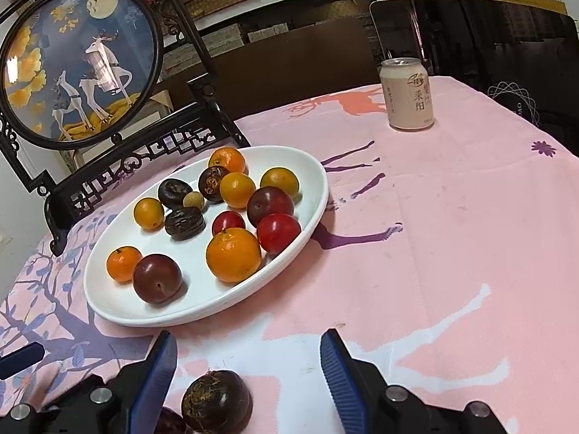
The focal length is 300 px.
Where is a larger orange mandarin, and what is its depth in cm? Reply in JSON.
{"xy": [234, 255], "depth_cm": 20.9}
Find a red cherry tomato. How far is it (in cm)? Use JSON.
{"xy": [278, 230], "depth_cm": 21.0}
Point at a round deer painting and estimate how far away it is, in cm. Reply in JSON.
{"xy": [79, 63], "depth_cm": 35.5}
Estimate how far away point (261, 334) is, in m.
0.196
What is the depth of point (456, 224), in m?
0.190
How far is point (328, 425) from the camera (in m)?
0.136
